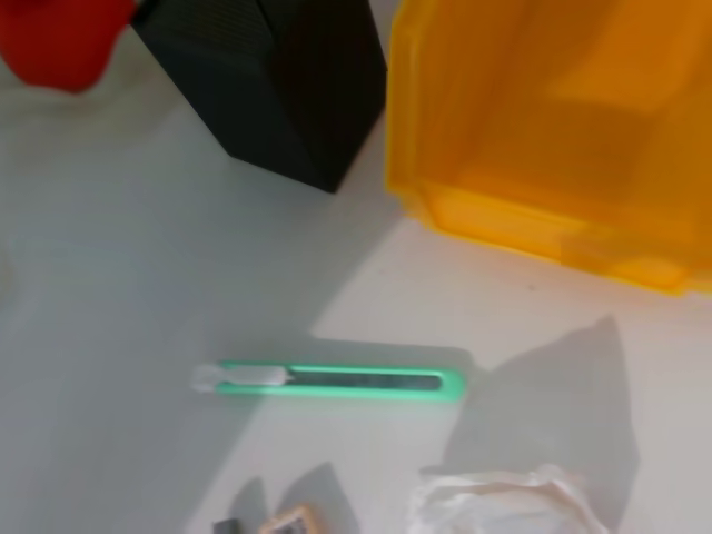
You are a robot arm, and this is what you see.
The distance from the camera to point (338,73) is 312 mm.
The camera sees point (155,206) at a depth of 378 mm.
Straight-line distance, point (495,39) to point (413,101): 97 mm.
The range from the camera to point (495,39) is 331 mm.
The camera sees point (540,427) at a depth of 291 mm.
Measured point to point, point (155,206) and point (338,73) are 136 mm apart.
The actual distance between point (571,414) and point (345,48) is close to 191 mm.
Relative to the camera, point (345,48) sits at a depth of 309 mm.
